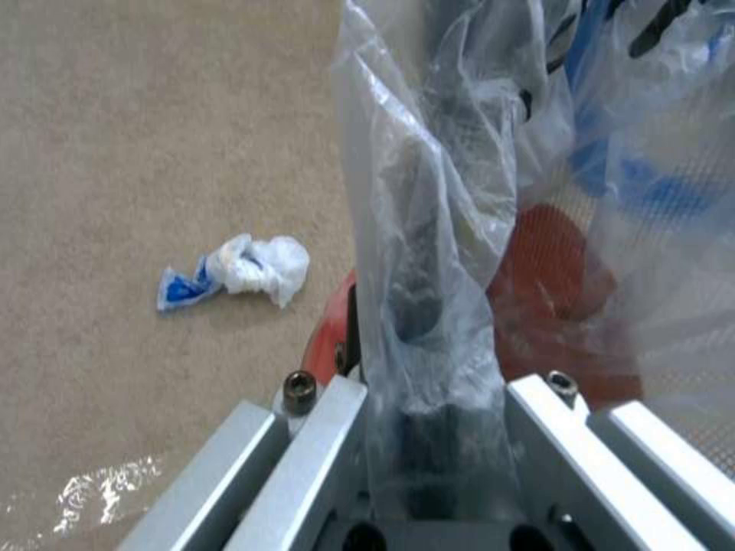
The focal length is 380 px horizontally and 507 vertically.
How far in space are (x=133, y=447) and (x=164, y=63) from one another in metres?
0.49

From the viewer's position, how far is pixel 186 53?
0.67 m

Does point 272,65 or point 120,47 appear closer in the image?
point 120,47

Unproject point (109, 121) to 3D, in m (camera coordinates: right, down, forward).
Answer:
(-0.391, -0.172, 0.562)

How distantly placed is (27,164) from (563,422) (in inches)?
25.72

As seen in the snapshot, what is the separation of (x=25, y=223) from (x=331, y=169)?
17.06 inches

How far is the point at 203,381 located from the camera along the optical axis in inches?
18.19

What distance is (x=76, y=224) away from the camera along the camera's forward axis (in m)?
0.48

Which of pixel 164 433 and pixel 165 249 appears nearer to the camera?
pixel 164 433

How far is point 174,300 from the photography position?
477 millimetres

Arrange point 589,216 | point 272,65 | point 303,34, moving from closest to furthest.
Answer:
point 589,216 → point 272,65 → point 303,34

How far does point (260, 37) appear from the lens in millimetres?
767

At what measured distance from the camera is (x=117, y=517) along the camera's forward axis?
1.243 feet

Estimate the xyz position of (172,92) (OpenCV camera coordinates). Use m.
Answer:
(-0.330, -0.229, 0.627)

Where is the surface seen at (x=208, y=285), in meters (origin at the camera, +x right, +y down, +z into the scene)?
(-0.214, 0.011, 0.500)

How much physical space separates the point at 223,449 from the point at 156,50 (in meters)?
0.74

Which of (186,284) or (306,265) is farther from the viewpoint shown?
(306,265)

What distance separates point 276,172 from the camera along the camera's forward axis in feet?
2.09

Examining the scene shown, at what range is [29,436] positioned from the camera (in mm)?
380

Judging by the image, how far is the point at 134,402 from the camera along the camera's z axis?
425 millimetres

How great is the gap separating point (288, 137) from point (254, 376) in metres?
0.34

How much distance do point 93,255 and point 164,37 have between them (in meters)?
0.36

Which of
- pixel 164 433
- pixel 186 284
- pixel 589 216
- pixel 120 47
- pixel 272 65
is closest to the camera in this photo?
pixel 589 216
